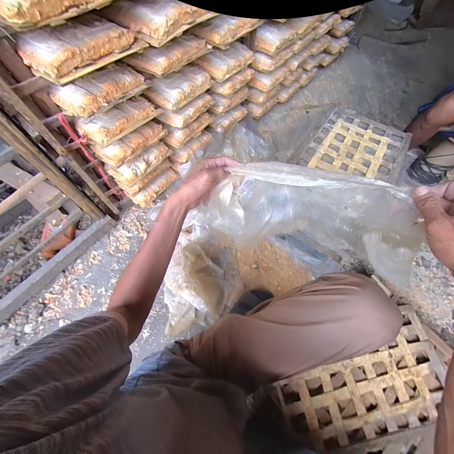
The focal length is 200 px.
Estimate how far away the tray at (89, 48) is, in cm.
43.1
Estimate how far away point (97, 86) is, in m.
0.478
